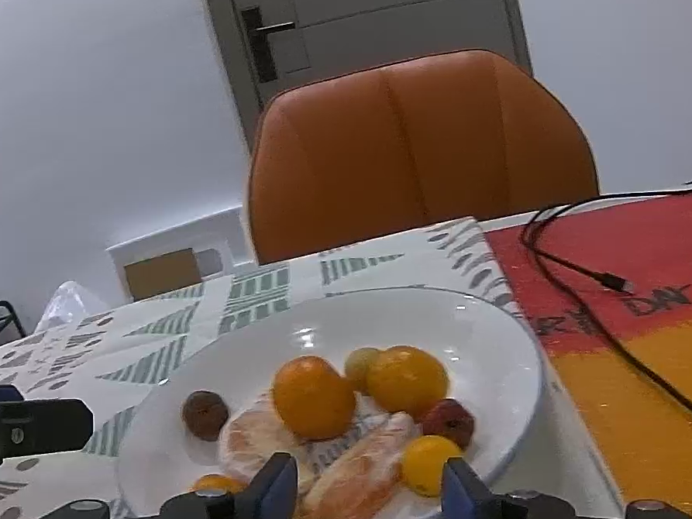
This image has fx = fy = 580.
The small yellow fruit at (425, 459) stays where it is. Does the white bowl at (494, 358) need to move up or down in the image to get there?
down

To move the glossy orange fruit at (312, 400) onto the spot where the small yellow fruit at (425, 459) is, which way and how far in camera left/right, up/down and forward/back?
right 2.0 inches, down 0.8 inches and back 1.7 inches

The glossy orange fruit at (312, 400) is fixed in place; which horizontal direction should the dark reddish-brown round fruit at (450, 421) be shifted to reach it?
left

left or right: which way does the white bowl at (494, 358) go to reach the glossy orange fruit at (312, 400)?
left

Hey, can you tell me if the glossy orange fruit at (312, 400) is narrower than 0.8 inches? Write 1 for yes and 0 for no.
0

